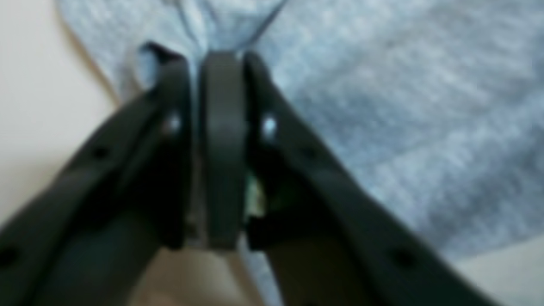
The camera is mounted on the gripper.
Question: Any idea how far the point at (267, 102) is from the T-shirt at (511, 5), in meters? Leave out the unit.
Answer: 0.08

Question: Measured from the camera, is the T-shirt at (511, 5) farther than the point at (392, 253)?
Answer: yep

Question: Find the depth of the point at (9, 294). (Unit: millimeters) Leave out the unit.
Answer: 55

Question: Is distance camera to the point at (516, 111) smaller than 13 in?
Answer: yep

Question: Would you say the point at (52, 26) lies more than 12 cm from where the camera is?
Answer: yep

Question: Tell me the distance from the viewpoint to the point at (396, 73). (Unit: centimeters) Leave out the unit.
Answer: 14

